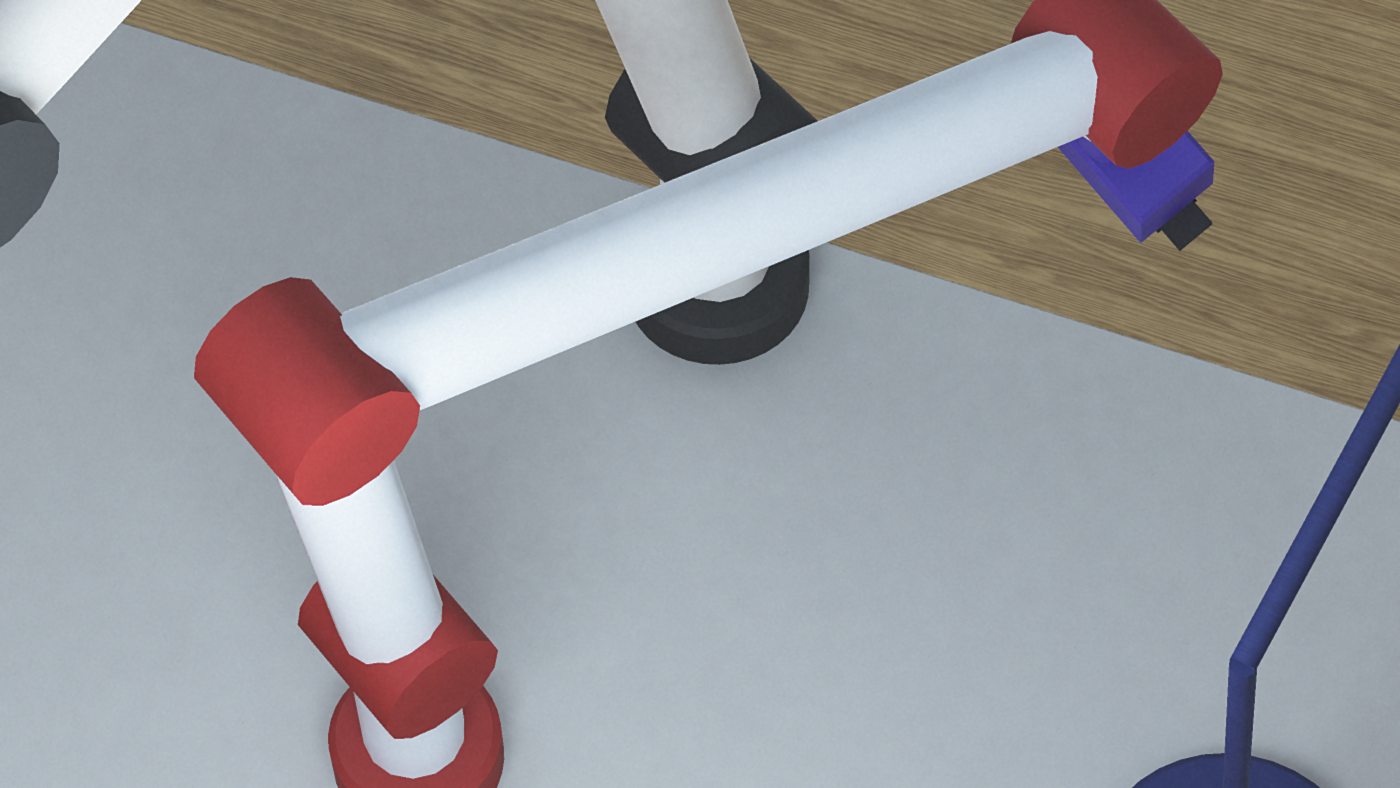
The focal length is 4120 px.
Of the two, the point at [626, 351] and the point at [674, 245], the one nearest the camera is the point at [674, 245].
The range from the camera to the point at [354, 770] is 2.06 meters.
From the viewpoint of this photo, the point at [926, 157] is 1.82 meters away.
